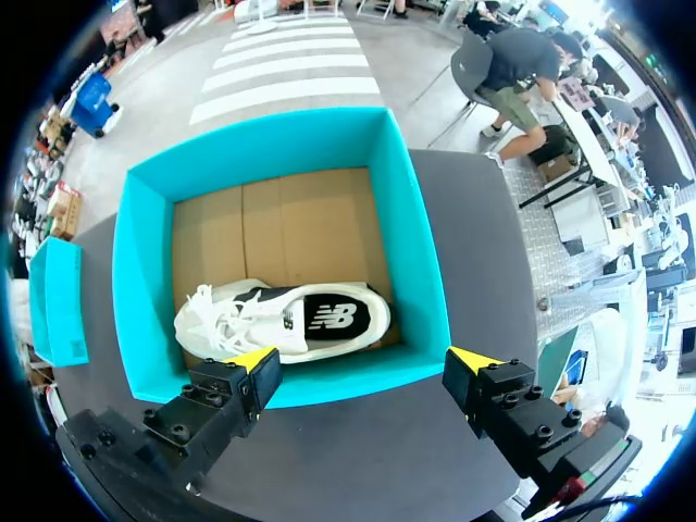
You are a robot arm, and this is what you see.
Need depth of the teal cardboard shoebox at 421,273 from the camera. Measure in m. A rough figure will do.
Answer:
The depth is 0.23 metres.
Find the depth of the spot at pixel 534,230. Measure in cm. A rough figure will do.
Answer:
It's roughly 136 centimetres from the lens.
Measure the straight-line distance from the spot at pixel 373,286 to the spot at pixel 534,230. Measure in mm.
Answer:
~1668 millimetres
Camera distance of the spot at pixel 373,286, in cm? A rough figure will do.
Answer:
It's roughly 33 centimetres from the lens.
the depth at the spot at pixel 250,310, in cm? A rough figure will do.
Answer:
It's 22 centimetres away.
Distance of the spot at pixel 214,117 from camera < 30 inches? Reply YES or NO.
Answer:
NO
